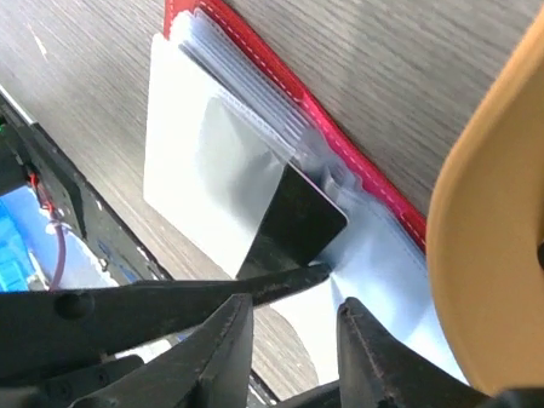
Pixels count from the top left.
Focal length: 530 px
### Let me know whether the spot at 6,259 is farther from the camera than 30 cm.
yes

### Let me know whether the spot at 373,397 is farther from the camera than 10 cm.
no

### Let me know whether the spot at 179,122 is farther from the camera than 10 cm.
yes

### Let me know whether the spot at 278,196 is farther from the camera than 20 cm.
no

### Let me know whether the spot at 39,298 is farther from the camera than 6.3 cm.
yes

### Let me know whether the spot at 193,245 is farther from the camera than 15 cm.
yes

